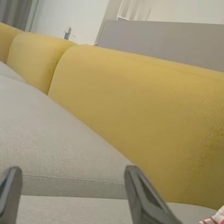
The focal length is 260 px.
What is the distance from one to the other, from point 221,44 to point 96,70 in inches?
19.76

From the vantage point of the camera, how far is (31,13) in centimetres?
334.0

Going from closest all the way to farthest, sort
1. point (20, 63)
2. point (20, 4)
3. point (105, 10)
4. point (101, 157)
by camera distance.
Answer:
point (101, 157)
point (105, 10)
point (20, 63)
point (20, 4)

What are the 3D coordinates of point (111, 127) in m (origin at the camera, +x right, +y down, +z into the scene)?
(-0.004, 0.060, 1.015)

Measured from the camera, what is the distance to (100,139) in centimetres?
88.7

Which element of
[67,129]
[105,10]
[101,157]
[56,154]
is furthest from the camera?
[105,10]

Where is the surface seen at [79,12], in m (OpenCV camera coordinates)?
(-0.267, -0.792, 2.226)

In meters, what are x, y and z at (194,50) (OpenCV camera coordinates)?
(0.342, -0.252, 1.226)

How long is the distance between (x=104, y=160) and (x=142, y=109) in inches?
11.61

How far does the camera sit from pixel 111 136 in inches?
39.28

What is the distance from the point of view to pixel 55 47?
1683 mm

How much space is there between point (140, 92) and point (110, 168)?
1.231 ft

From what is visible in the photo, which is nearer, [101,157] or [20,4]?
[101,157]

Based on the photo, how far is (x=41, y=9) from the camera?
9.976 feet

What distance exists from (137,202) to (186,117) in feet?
2.357

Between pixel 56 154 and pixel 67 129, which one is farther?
pixel 67 129

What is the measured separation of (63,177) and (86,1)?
1.912 m

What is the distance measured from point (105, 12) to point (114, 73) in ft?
3.107

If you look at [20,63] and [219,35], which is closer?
[219,35]

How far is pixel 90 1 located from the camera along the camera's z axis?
6.916 feet

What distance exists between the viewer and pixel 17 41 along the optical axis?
7.805 feet

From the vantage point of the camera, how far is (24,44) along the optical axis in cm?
214.4

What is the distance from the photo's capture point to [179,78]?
34.06 inches
